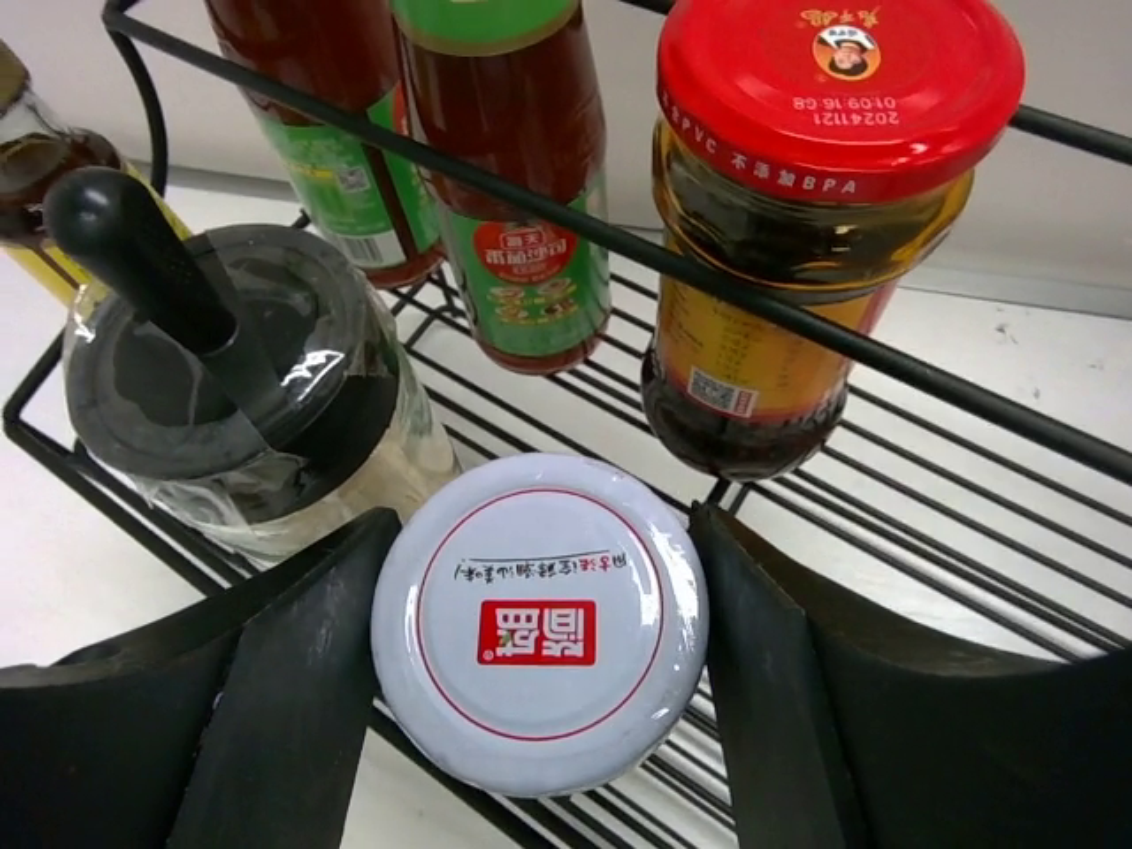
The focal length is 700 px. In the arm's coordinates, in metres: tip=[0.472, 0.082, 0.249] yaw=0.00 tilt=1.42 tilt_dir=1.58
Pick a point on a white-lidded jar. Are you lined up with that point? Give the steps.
White-lidded jar: at (540, 619)
Where the gripper would land if it went straight down: (545, 519)
Gap right in the picture ≈ 0.001 m
Gap up in the picture ≈ -0.025 m
Picture right, in the arm's axes = (cos(yaw), sin(yaw)) = (cos(0.00), sin(0.00)) = (1.000, 0.000)
Picture up, in the arm's axes = (-sin(yaw), cos(yaw)) = (0.000, 1.000)
Move = gap right × picture right + gap up × picture up = 0.001 × (1.000, 0.000) + (-0.025) × (0.000, 1.000) = (0.001, -0.025) m
Target = tip + move = (0.472, 0.082) + (0.001, -0.025) = (0.473, 0.057) m
Distance to move = √(0.001² + (-0.025)²) = 0.025 m
Lined up (within 0.02 m)? 0.025 ≥ 0.02, so no
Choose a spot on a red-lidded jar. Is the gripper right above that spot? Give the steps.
Red-lidded jar: at (812, 213)
Where the gripper would land if it went straight down: (545, 519)
Gap right in the picture ≈ 0.054 m
Gap up in the picture ≈ 0.039 m
Picture right, in the arm's axes = (cos(yaw), sin(yaw)) = (cos(0.00), sin(0.00)) = (1.000, 0.000)
Picture up, in the arm's axes = (-sin(yaw), cos(yaw)) = (0.000, 1.000)
Move = gap right × picture right + gap up × picture up = 0.054 × (1.000, 0.000) + 0.039 × (0.000, 1.000) = (0.054, 0.039) m
Target = tip + move = (0.472, 0.082) + (0.054, 0.039) = (0.526, 0.121) m
Distance to move = √(0.054² + 0.039²) = 0.067 m
Lined up (within 0.02 m)? 0.067 ≥ 0.02, so no
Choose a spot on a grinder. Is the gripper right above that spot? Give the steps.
Grinder: at (213, 381)
Where the gripper would land if it went straight down: (545, 519)
Gap right in the picture ≈ -0.061 m
Gap up in the picture ≈ 0.018 m
Picture right, in the arm's axes = (cos(yaw), sin(yaw)) = (cos(0.00), sin(0.00)) = (1.000, 0.000)
Picture up, in the arm's axes = (-sin(yaw), cos(yaw)) = (0.000, 1.000)
Move = gap right × picture right + gap up × picture up = -0.061 × (1.000, 0.000) + 0.018 × (0.000, 1.000) = (-0.061, 0.018) m
Target = tip + move = (0.472, 0.082) + (-0.061, 0.018) = (0.411, 0.100) m
Distance to move = √((-0.061)² + 0.018²) = 0.064 m
Lined up (within 0.02 m)? 0.064 ≥ 0.02, so no
